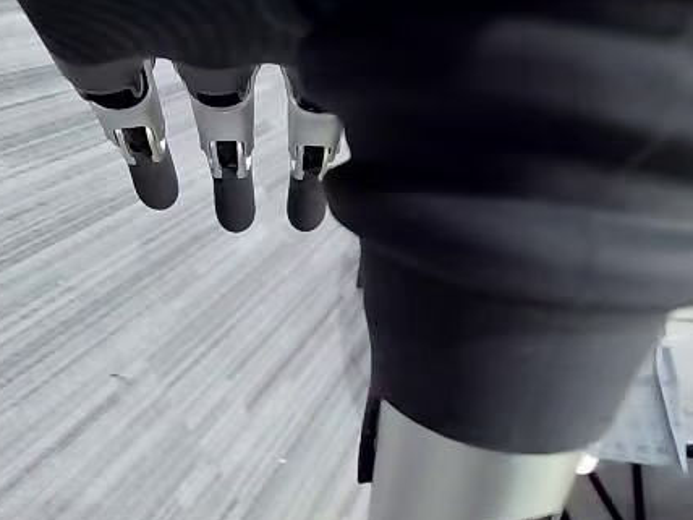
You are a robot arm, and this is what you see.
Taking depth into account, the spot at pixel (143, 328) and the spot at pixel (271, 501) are 39.9 cm apart.
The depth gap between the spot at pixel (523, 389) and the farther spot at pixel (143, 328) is 66.8 cm.
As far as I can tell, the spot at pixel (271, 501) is 86.2 cm from the camera.
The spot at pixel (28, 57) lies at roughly 67.4 cm from the camera.
